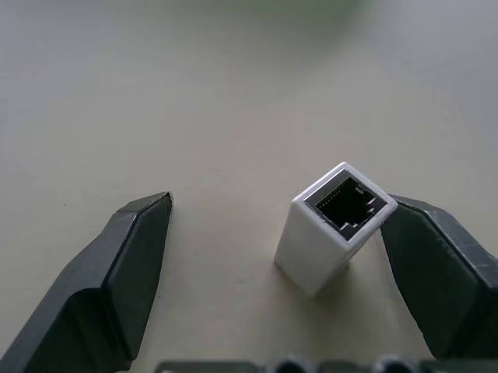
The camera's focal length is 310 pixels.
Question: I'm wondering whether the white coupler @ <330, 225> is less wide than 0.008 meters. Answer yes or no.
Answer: no

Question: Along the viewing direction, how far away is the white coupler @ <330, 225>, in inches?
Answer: 2.9

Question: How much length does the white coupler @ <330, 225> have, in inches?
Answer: 1.5

